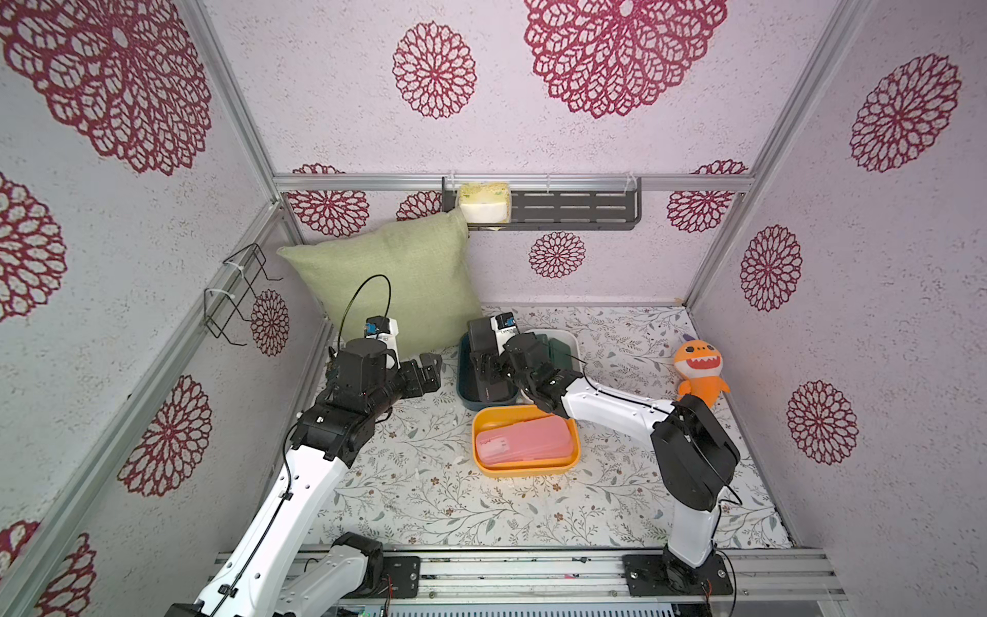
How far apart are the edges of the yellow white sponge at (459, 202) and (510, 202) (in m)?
0.122
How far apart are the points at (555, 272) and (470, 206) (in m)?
0.393
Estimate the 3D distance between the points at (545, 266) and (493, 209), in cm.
32.5
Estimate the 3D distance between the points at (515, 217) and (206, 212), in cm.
65.3
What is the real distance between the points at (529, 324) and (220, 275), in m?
0.792
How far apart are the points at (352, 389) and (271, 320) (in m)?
0.600
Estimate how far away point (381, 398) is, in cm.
57.8
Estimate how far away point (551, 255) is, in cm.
115.6
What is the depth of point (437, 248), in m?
0.873
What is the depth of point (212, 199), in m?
0.769
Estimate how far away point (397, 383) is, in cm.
62.1
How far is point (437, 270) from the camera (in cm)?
89.5
